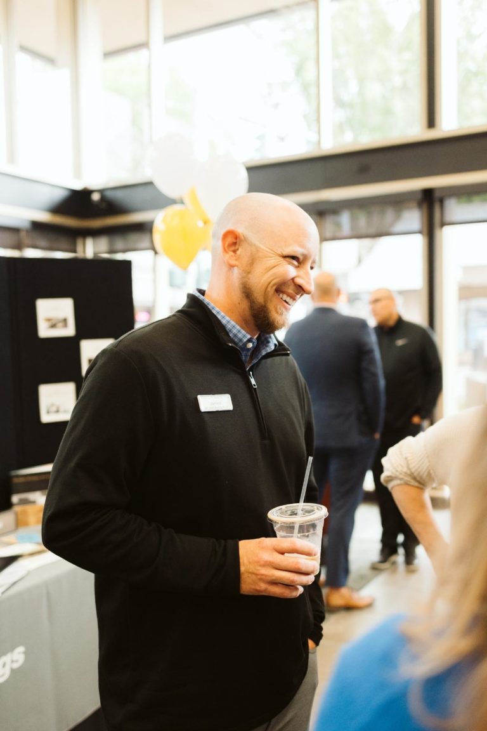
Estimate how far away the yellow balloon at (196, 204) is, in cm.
488.3
